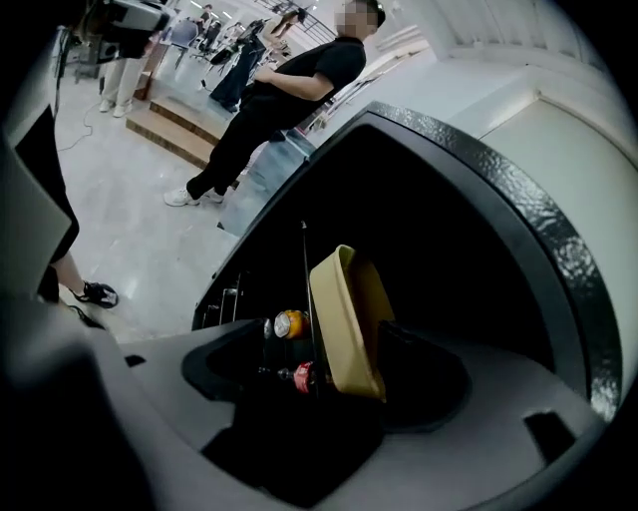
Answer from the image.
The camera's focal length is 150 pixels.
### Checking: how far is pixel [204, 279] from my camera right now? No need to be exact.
about 0.76 meters

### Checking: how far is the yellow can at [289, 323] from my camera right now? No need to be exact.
about 0.27 meters

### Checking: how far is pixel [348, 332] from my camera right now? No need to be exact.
about 0.11 meters

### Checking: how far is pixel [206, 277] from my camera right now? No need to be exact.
about 0.78 meters

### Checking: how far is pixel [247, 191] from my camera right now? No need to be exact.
about 0.80 meters

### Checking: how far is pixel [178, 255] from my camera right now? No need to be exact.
about 0.70 meters

